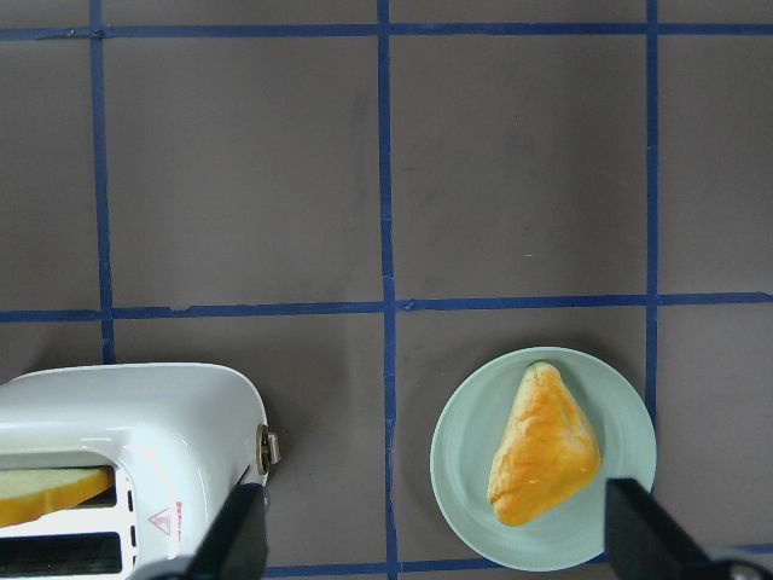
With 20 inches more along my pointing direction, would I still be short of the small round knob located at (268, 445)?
Nope.
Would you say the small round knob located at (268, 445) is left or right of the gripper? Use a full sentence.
For alignment with the small round knob located at (268, 445), the direction of travel is left.
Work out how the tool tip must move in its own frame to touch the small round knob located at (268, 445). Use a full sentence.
The TCP reaches the small round knob located at (268, 445) after a tool-frame translation of 4.4 inches to the left, 3.7 inches down and 11.3 inches forward.
